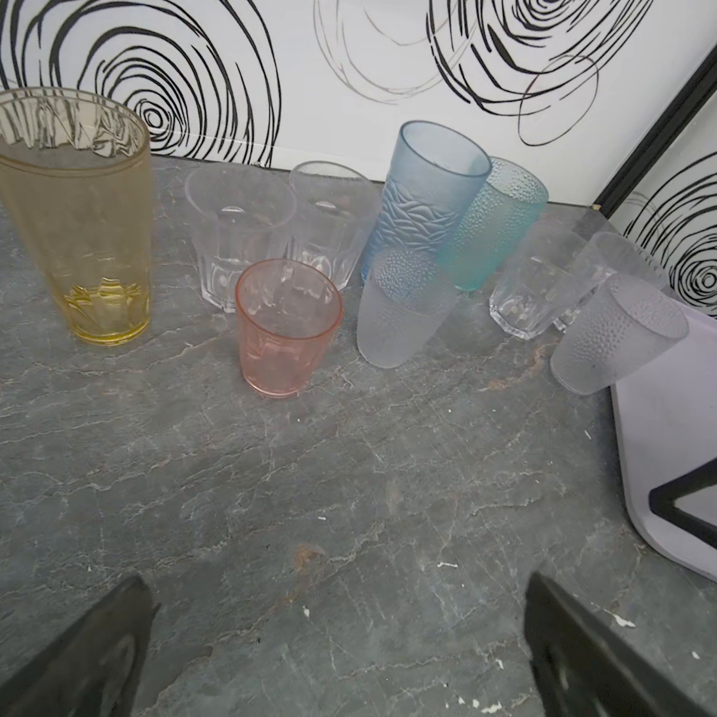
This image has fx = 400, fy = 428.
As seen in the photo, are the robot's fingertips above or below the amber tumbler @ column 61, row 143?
In the photo, the robot's fingertips are below the amber tumbler @ column 61, row 143.
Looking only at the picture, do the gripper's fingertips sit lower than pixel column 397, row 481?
Yes.
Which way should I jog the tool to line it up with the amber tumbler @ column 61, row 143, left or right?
left
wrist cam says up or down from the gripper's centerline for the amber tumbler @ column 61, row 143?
I'd say up.
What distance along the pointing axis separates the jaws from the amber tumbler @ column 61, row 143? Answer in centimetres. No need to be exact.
The amber tumbler @ column 61, row 143 is 21 cm ahead.
